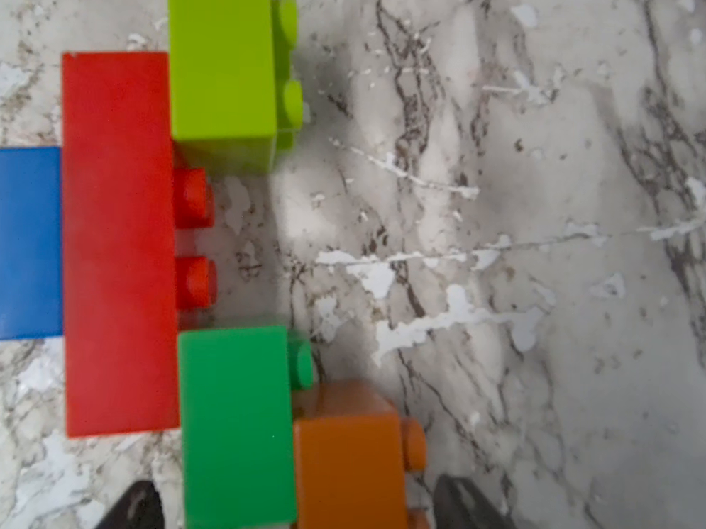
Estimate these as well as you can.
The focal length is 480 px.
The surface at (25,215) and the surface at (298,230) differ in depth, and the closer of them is the surface at (25,215).
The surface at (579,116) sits 13 cm from the camera.
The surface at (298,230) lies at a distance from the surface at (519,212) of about 6 cm.
